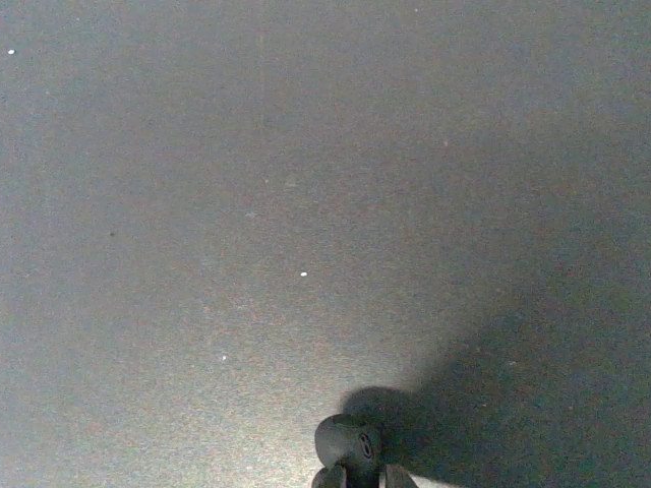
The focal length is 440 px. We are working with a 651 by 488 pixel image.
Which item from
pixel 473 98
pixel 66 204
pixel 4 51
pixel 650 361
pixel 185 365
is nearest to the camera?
pixel 650 361

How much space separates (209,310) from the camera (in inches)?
5.65

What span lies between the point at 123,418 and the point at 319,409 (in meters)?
0.07

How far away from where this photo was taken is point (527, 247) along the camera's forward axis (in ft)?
0.35

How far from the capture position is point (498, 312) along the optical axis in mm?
108

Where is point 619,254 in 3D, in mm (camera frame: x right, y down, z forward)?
(69, 2, 98)

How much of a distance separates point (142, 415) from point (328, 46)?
13.4 cm

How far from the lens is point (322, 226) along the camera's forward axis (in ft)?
0.42

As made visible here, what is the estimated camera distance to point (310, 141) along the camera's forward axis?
13.3cm

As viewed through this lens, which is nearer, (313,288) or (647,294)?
(647,294)

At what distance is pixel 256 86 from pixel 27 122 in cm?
11.0

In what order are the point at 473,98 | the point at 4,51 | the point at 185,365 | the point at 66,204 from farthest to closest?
the point at 4,51, the point at 66,204, the point at 185,365, the point at 473,98

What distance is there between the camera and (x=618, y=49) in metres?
0.10

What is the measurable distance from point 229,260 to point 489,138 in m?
0.09

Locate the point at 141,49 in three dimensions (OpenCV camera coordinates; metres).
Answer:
(-0.067, -0.072, 0.165)

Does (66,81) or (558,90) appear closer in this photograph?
(558,90)

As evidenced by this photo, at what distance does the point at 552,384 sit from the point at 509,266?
0.03 metres

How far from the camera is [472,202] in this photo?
0.11 m

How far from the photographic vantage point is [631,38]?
0.330 feet

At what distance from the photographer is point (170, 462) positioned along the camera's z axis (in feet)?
0.47

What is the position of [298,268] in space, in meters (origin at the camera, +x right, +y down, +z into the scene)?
(-0.008, 0.007, 0.132)

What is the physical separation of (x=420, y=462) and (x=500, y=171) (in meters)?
0.08

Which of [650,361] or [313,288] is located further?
[313,288]
